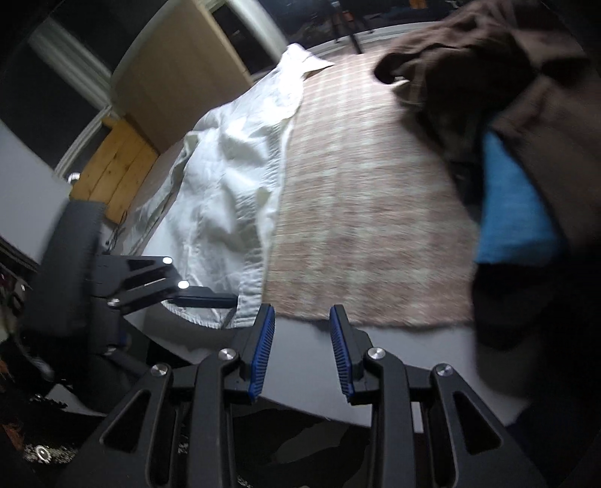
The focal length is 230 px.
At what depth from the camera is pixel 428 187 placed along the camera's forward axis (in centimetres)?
17.3

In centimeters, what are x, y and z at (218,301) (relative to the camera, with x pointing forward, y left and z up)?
(19.7, 7.6, -4.6)

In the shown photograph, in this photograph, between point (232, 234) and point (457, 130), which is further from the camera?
point (232, 234)

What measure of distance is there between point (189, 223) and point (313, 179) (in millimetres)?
188

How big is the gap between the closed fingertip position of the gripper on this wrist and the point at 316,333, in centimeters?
5.0

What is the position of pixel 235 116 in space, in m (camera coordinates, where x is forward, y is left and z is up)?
(0.450, 0.151, 0.311)

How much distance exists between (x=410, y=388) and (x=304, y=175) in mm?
240

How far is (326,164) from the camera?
247mm

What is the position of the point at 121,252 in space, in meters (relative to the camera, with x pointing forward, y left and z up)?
(0.511, 0.514, -0.002)

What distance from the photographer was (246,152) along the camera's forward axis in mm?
327

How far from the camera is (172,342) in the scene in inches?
9.70

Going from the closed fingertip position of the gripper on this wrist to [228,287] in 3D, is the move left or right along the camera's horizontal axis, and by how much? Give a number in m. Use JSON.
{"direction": "left", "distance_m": 0.074}

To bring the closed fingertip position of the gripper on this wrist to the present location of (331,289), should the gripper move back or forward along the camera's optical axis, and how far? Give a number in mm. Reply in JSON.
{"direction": "forward", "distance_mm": 50}

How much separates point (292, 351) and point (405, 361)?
0.088m

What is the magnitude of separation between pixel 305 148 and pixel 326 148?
0.033 metres

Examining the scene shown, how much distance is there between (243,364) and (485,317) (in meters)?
0.136

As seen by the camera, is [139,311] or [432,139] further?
[139,311]

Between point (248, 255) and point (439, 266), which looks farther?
point (248, 255)

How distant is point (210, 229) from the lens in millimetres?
263

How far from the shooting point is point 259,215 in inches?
8.84

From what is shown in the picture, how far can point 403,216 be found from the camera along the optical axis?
0.175 metres

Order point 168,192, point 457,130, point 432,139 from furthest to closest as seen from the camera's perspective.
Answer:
1. point 168,192
2. point 432,139
3. point 457,130

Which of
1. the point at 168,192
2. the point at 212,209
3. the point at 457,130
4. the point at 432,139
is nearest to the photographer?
the point at 457,130

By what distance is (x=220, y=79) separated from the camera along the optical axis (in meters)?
0.508

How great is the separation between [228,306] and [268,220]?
0.095 meters

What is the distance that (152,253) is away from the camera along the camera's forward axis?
303mm

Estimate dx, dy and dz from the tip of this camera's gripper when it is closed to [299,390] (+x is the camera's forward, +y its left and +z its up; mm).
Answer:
(25, 3, -71)
